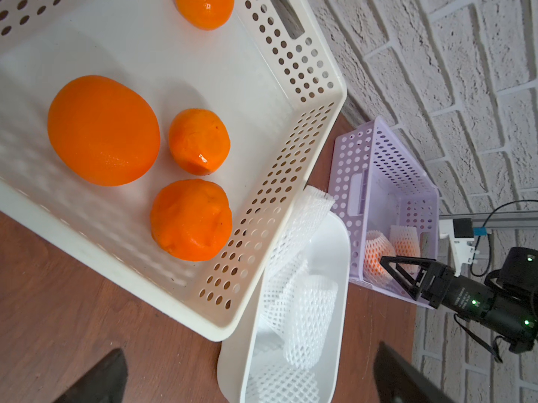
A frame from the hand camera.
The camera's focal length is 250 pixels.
Along the gripper's pointing direction, how far is the fingertip plane from the white basket at (112, 29) in centimetres? Format: JSON Answer: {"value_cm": 22.1}
How far left or right of the fingertips is the fruit at (199, 141) in centimetres? Format: JSON Count right as positive. Answer: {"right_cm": -5.0}
Relative to the TCP, is the white basket at (112, 29) off to the right? Format: JSON Answer: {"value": false}
Homework: in the wrist camera image, how far above or below the gripper axis is the fruit at (199, 141) in centimetres? Format: JSON Use signs: + is up. Answer: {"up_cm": 3.6}
is the orange at (104, 133) left of the jaws
Format: JSON Answer: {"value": true}
